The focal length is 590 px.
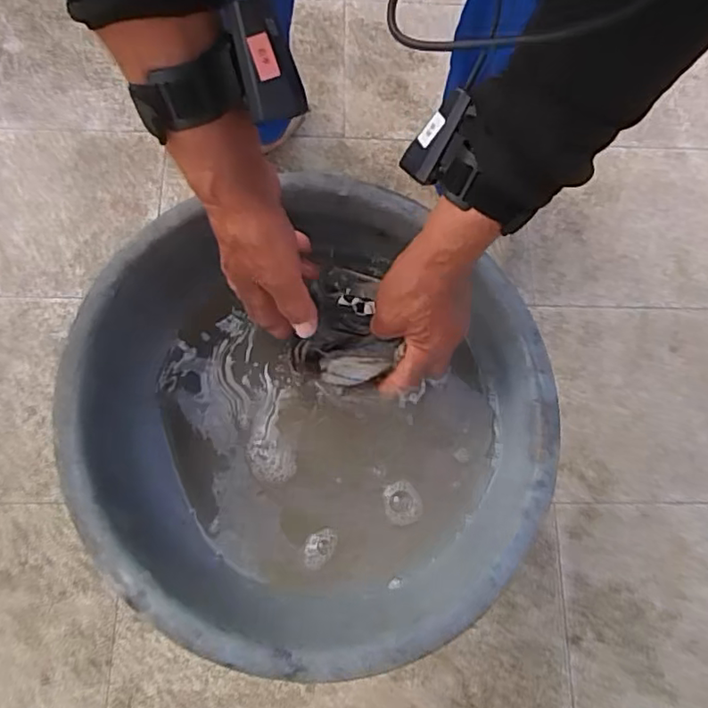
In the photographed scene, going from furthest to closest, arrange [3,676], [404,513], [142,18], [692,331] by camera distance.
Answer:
[692,331], [3,676], [404,513], [142,18]

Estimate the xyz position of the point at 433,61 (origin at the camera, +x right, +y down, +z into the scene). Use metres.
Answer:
(0.140, -0.512, 1.011)

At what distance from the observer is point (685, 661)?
809mm

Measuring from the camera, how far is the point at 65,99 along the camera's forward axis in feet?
3.157

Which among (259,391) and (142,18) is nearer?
(142,18)

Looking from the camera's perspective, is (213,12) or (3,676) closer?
(213,12)

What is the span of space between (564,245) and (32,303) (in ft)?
2.669

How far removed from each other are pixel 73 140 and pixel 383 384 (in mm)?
748

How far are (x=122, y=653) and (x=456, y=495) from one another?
0.523m

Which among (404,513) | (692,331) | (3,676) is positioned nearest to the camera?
(404,513)

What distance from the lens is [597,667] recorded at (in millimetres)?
801

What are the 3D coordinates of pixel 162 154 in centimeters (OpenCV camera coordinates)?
(-31.2, -32.6, 94.7)

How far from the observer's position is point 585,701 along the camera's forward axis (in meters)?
0.791

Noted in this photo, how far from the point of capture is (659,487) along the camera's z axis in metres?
0.855

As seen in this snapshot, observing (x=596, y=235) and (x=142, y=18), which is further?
(x=596, y=235)

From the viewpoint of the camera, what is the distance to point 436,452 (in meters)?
0.517

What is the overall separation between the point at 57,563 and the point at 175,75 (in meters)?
0.690

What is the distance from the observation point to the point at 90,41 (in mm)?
990

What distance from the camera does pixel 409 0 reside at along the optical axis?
1065 mm

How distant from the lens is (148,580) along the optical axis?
39.6cm

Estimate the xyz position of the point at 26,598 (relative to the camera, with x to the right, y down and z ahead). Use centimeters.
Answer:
(-42.0, 31.2, 77.2)

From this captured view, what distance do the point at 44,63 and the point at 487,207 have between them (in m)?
0.944

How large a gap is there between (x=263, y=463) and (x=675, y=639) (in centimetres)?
66.1
